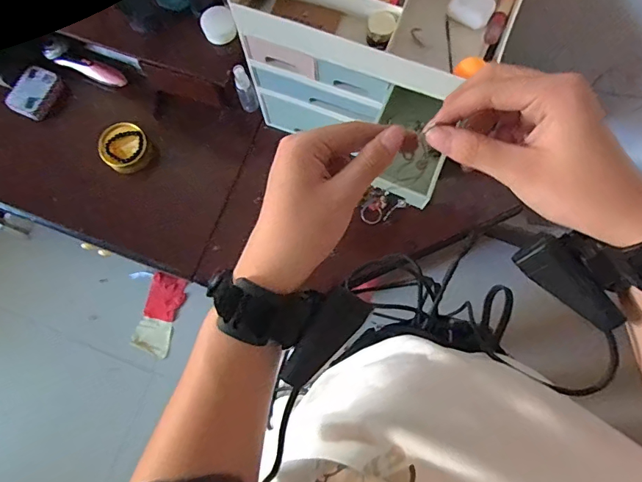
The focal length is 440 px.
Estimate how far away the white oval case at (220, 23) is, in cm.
73.5
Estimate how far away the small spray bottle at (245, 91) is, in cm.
77.0
